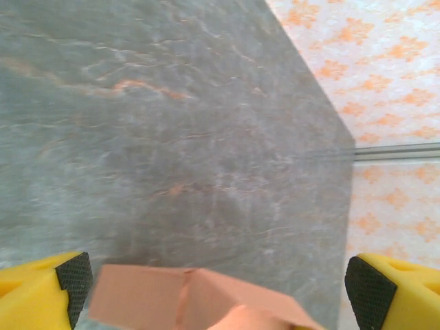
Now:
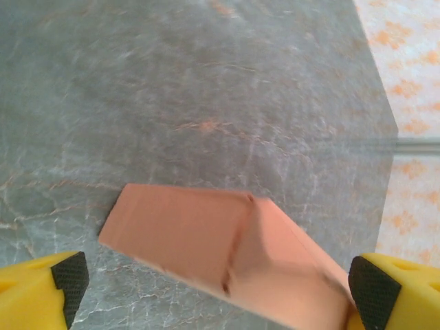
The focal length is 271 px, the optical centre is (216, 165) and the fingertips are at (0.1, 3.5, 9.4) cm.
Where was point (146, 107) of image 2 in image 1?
[124, 190]
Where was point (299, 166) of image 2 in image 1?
[260, 199]
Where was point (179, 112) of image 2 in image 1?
[151, 185]
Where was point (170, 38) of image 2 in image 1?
[137, 132]
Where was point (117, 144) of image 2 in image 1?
[105, 223]
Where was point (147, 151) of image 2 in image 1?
[128, 222]
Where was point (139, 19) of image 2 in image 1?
[112, 126]
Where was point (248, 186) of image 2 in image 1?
[216, 228]
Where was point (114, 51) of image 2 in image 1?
[95, 155]
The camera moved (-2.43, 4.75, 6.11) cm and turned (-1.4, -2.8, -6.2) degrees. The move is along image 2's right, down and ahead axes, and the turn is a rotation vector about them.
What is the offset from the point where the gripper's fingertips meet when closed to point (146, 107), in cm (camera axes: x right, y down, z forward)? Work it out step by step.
Match in image 1: (124, 190)
Lens distortion: small
Corrected for the turn = (124, 190) rotated by (1.4, 2.8, 6.2) degrees = (137, 174)
Disparity in y = 174 - 107 = 67 px
Pixels from centre = 174 - 165 = 9 px
Depth = (focal length * move down - pixels from centre * move ahead) / disparity = (271 * 4.75 - 9 * 6.11) / 67 = (1287.25 - 54.99) / 67 = 1232.26 / 67 = 18.4 cm
Right of the camera = (x - centre x) * depth / focal length = (146 - 216) * 18.4 / 271 = -4.8 cm
Down from the camera = (y - centre y) * depth / focal length = (107 - 165) * 18.4 / 271 = -3.9 cm
From the fingertips = (right, down, depth) - fingertips = (-4.8, -3.9, 18.4) - (0.1, 3.5, 9.4) = (-4.9, -7.4, 9.0) cm
If I closed now, would that point be between the fingertips? no
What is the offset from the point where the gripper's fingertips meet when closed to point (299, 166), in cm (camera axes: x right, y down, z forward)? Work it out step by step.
Match in image 1: (260, 199)
Lens distortion: small
Corrected for the turn = (260, 199) rotated by (1.4, 2.8, 6.2) degrees = (270, 198)
Disparity in y = 198 - 166 = 32 px
Pixels from centre = 198 - 165 = 33 px
Depth = (focal length * move down - pixels from centre * move ahead) / disparity = (271 * 4.75 - 33 * 6.11) / 32 = (1287.25 - 201.63) / 32 = 1085.62 / 32 = 33.9 cm
Right of the camera = (x - centre x) * depth / focal length = (299 - 216) * 33.9 / 271 = 10.4 cm
Down from the camera = (y - centre y) * depth / focal length = (166 - 165) * 33.9 / 271 = 0.1 cm
From the fingertips = (right, down, depth) - fingertips = (10.4, 0.1, 33.9) - (0.1, 3.5, 9.4) = (10.3, -3.4, 24.5) cm
If I closed now, would that point be between the fingertips? no
